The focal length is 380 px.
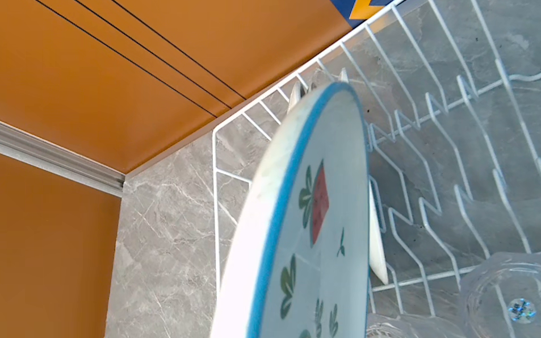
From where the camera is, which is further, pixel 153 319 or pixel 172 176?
pixel 172 176

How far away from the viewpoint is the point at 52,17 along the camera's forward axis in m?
0.519

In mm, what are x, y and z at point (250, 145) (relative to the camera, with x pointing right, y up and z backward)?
(-36, 32, -607)

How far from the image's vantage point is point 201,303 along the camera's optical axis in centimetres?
55.3

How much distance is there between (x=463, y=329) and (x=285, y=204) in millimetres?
219

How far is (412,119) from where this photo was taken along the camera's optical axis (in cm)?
45.2

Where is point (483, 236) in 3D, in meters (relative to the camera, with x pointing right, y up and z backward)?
(0.184, -0.059, -0.366)

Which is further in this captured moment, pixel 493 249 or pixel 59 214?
pixel 59 214

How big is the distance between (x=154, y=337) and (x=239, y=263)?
0.609 meters

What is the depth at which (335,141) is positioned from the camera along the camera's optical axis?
148 millimetres

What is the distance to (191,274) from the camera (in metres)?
0.590

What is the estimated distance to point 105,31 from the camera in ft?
1.793

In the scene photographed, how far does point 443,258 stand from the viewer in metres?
0.379

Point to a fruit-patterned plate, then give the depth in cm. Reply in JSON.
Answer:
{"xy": [305, 310], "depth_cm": 13.2}

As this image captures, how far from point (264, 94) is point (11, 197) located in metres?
0.532

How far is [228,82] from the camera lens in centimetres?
65.2

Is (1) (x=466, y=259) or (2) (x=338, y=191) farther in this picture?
(1) (x=466, y=259)

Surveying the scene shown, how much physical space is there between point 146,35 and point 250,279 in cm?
55.6
